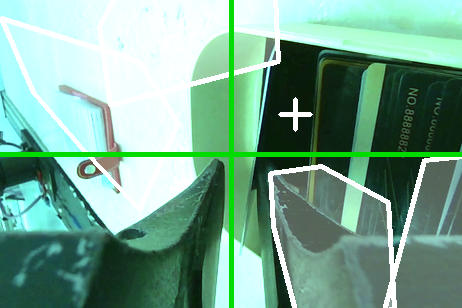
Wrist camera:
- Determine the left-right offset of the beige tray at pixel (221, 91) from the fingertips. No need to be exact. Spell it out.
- Ten millimetres left
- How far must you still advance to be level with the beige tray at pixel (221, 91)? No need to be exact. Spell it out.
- Forty-one millimetres
